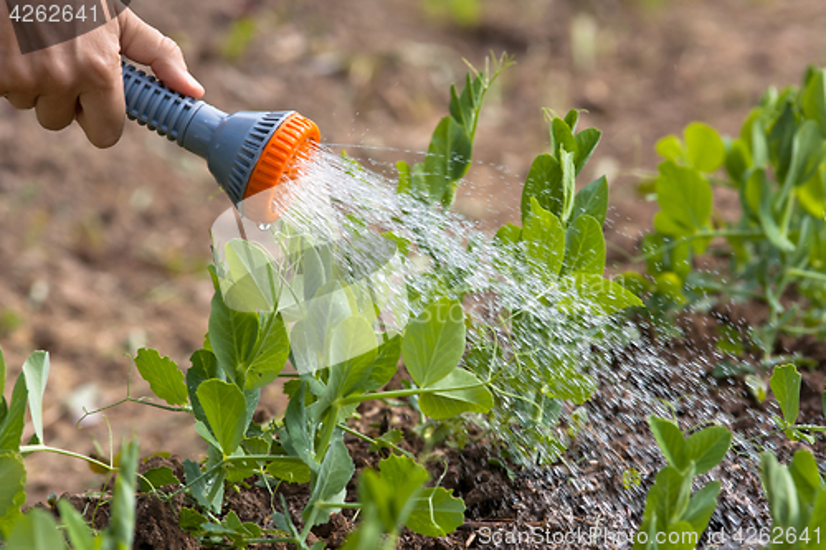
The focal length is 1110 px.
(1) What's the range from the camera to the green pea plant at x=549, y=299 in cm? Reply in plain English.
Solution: 66.1 cm from the camera.
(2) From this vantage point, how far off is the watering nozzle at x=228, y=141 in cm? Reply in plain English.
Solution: The depth is 68.2 cm.
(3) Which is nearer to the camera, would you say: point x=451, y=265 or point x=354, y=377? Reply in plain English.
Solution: It looks like point x=354, y=377 is nearer.
